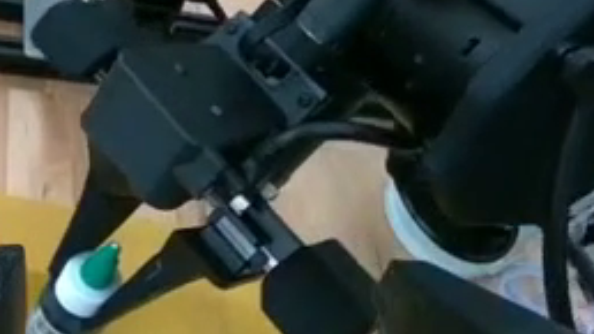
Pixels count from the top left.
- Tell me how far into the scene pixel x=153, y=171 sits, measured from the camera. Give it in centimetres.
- 24.1 centimetres
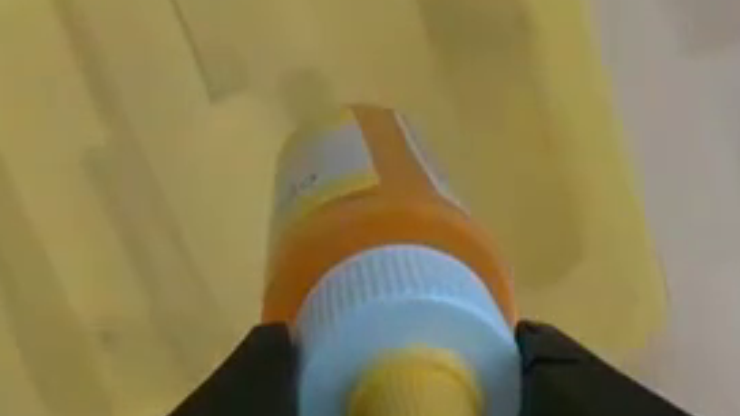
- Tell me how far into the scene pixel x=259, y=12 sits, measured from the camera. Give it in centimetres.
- 34.2 centimetres
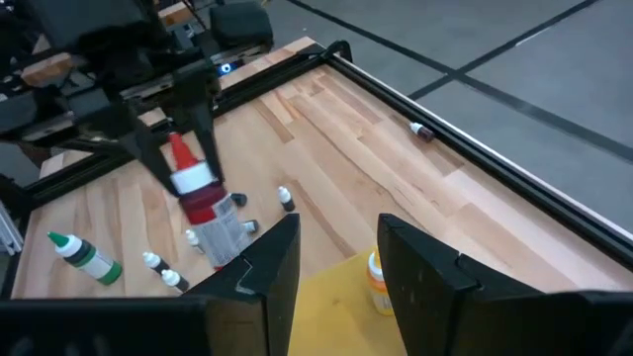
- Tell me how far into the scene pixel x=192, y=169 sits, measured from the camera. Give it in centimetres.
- 21.6 centimetres
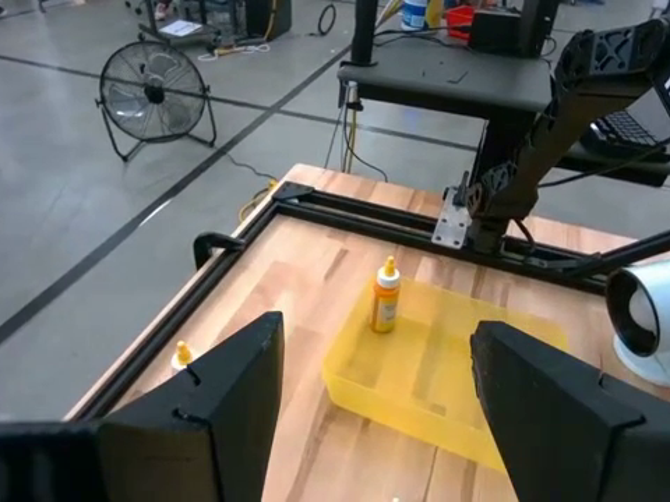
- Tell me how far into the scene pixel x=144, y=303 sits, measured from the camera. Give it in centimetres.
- 179.9 centimetres
